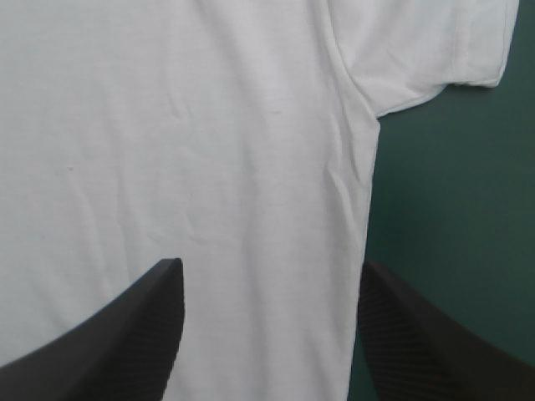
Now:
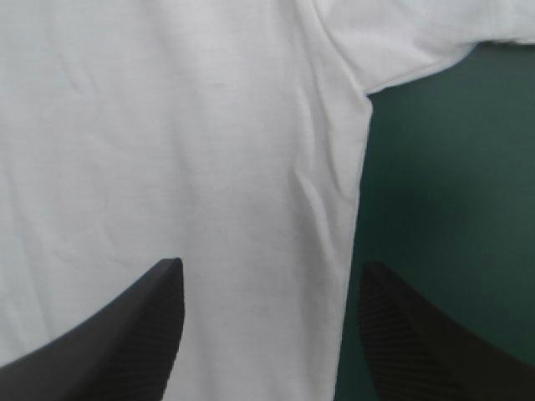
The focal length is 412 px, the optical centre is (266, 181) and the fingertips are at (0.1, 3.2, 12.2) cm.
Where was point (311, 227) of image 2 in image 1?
[339, 208]
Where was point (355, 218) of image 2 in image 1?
[369, 201]
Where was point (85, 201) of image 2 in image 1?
[175, 195]
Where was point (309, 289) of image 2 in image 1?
[337, 255]
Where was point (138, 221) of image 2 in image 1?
[212, 209]
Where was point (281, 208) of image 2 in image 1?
[317, 196]
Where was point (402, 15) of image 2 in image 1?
[398, 68]
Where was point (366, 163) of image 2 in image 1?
[376, 163]
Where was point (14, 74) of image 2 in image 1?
[132, 105]
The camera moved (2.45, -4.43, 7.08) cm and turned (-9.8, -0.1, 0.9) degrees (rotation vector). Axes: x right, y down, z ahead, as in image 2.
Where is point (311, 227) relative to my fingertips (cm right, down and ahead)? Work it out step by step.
In image 1: (339, 208)
Lens distortion: small
Without the rotation = (339, 208) rotated by (9.8, 0.1, -0.9) degrees = (340, 136)
Disparity in y = 136 - 227 = -91 px
Pixels from centre = 136 - 181 = -45 px
Depth = (focal length * move down - pixels from centre * move ahead) / disparity = (412 * (-4.43) - (-45) * 7.08) / (-91) = (-1825.16 - (-318.6)) / (-91) = -1506.56 / (-91) = 16.6 cm
Right of the camera = (x - centre x) * depth / focal length = (311 - 266) * 16.6 / 412 = 1.8 cm
Down from the camera = (y - centre y) * depth / focal length = (227 - 181) * 16.6 / 412 = 1.9 cm
Offset = (right, down, depth) - fingertips = (1.8, 1.9, 16.6) - (0.1, 3.2, 12.2) = (1.7, -1.3, 4.4) cm
Between the fingers? no
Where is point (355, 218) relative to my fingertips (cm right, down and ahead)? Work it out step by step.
In image 1: (369, 201)
Lens distortion: small
Without the rotation = (369, 201) rotated by (9.8, 0.1, -0.9) degrees = (370, 129)
Disparity in y = 129 - 218 = -89 px
Pixels from centre = 129 - 181 = -52 px
Depth = (focal length * move down - pixels from centre * move ahead) / disparity = (412 * (-4.43) - (-52) * 7.08) / (-89) = (-1825.16 - (-368.16)) / (-89) = -1457 / (-89) = 16.4 cm
Right of the camera = (x - centre x) * depth / focal length = (355 - 266) * 16.4 / 412 = 3.5 cm
Down from the camera = (y - centre y) * depth / focal length = (218 - 181) * 16.4 / 412 = 1.5 cm
Offset = (right, down, depth) - fingertips = (3.5, 1.5, 16.4) - (0.1, 3.2, 12.2) = (3.4, -1.7, 4.2) cm
Between the fingers? no
